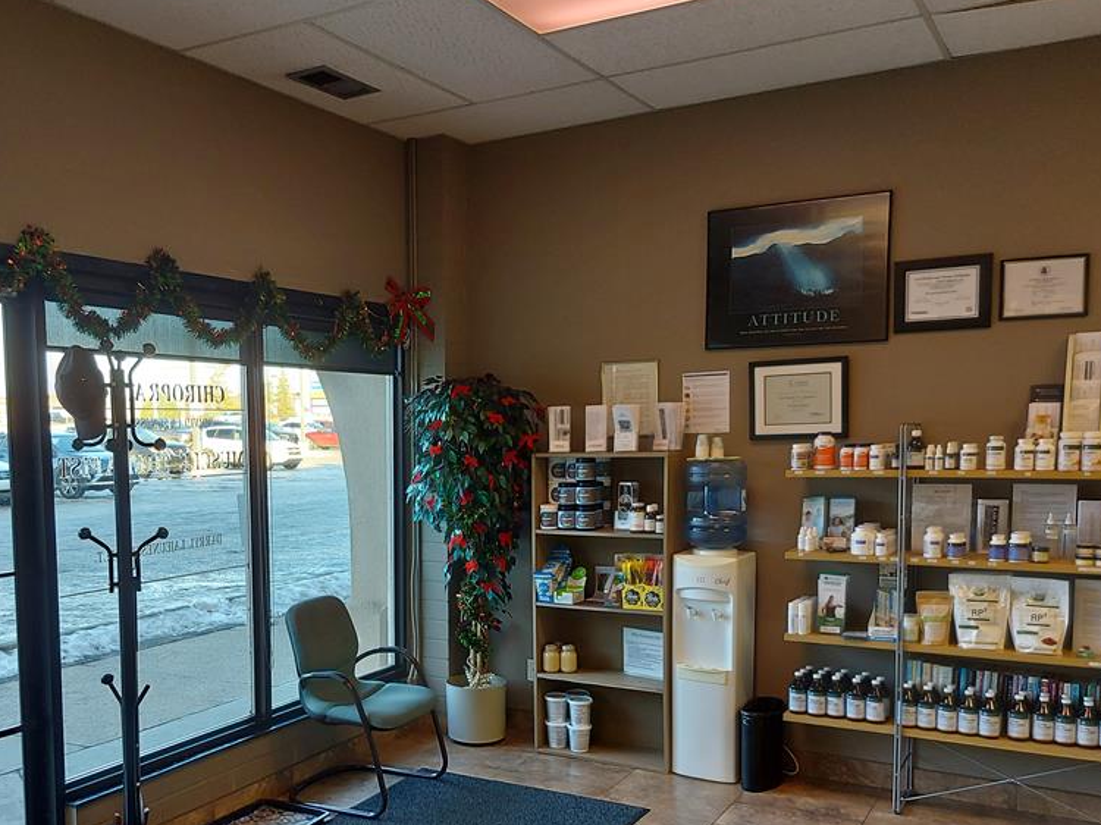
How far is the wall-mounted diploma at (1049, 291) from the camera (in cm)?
409.0
